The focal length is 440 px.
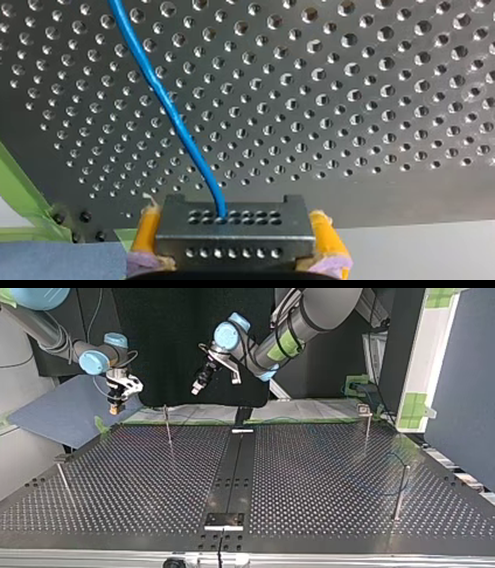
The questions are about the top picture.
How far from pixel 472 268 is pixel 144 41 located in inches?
21.52

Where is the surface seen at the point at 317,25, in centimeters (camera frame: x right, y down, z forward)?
(4.1, -6.6, 26.2)

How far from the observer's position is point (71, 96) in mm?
314

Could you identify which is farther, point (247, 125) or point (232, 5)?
point (247, 125)

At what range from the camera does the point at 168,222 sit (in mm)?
111

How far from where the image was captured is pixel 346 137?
315 millimetres

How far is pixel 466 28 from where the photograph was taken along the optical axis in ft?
0.838

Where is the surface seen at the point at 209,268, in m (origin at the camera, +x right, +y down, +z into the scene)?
(-0.010, 0.033, 0.111)

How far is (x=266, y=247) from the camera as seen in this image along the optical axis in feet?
0.354

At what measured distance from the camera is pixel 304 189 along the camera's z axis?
0.355 metres

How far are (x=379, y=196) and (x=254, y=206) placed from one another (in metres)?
0.256

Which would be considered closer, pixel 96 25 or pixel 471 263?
pixel 96 25

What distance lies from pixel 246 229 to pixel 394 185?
25.8 centimetres

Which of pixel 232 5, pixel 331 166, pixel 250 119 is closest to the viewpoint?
pixel 232 5

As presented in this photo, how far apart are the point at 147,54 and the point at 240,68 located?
0.060m

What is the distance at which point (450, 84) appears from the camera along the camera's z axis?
0.280 metres

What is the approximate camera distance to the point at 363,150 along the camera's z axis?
0.321 m

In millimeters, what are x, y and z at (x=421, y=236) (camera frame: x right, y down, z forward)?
(226, 127, 583)

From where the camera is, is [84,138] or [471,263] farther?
[471,263]

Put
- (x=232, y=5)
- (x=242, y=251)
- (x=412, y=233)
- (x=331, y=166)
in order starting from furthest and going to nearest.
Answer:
(x=412, y=233), (x=331, y=166), (x=232, y=5), (x=242, y=251)

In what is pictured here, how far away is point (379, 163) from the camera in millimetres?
328

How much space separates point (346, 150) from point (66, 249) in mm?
415

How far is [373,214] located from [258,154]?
0.369 feet
